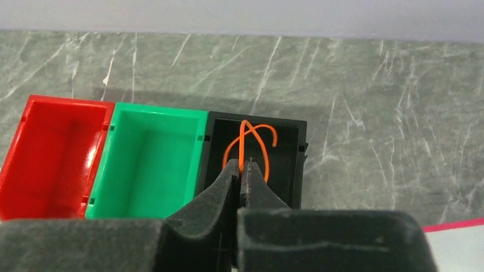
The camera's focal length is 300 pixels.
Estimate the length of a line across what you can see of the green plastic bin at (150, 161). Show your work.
Physical size ≈ 11.9 cm
Opposite edges: (101, 157), (198, 173)
Size in the image = √((198 − 101)² + (173 − 157)²) = 98 px
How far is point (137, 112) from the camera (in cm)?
38.1
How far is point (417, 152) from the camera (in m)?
0.42
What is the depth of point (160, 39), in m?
0.50
